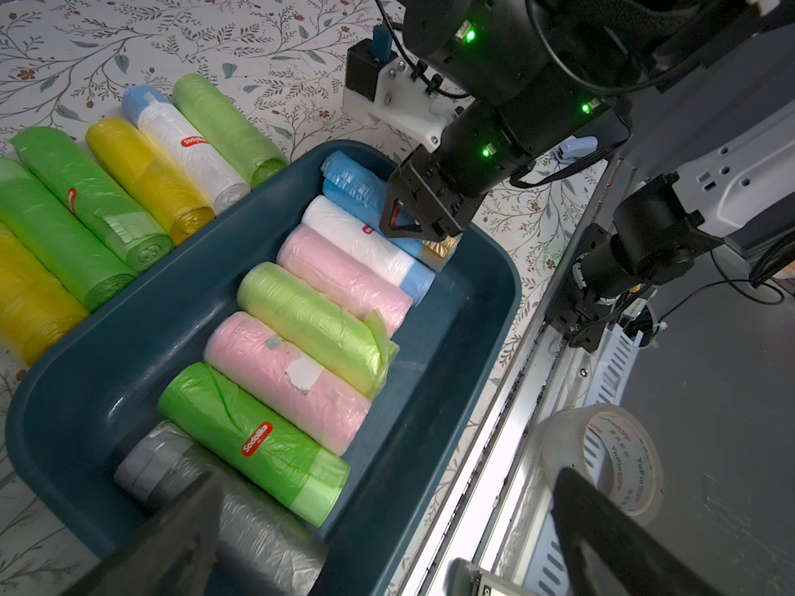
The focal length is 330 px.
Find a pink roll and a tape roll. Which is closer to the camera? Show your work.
Pink roll: at (248, 352), depth ~ 25.2 cm
Tape roll: at (573, 429), depth ~ 31.5 cm
Depths: 25.2 < 31.5
Answer: pink roll
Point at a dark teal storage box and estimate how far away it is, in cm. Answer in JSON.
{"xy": [83, 410], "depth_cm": 23.5}
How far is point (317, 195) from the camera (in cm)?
36.7
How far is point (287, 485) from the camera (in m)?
0.232
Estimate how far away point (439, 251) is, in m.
0.329
